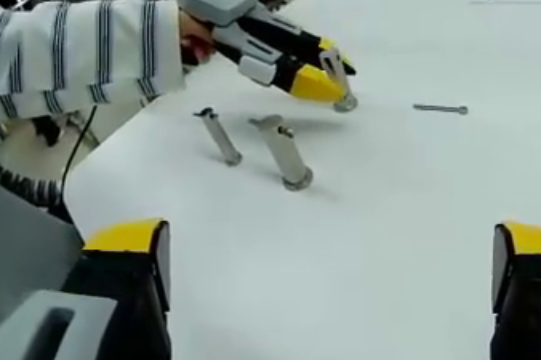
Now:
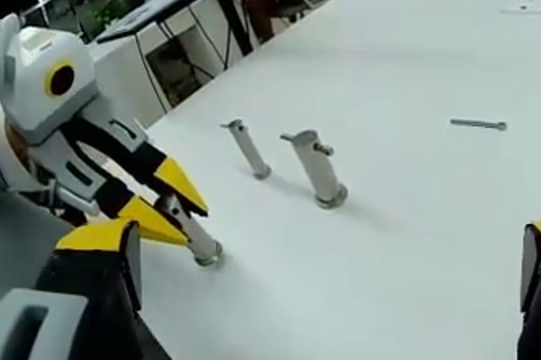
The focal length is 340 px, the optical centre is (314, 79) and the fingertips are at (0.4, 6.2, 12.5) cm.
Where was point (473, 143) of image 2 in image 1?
[436, 128]
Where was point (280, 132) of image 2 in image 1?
[248, 116]
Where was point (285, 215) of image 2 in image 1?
[251, 198]
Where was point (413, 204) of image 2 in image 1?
[376, 185]
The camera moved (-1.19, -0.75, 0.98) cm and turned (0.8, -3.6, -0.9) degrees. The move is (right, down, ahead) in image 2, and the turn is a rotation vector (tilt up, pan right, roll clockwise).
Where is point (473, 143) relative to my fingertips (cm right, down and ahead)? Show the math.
Match in image 1: (436, 128)
Lens distortion: too large to triangulate
Depth ≈ 26.0 cm
Right of the camera ≈ 13.3 cm
Down from the camera ≈ 5.4 cm
From the fingertips = (right, down, depth) - fingertips = (13.3, 5.4, 26.0) - (0.4, 6.2, 12.5) = (12.9, -0.8, 13.5) cm
If I closed now, would that point be between the fingertips? no
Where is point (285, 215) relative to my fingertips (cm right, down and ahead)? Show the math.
Match in image 1: (251, 198)
Lens distortion: too large to triangulate
Depth ≈ 26.3 cm
Right of the camera ≈ -2.4 cm
Down from the camera ≈ 11.2 cm
From the fingertips = (right, down, depth) - fingertips = (-2.4, 11.2, 26.3) - (0.4, 6.2, 12.5) = (-2.8, 5.0, 13.8) cm
If I closed now, would that point be between the fingertips? no
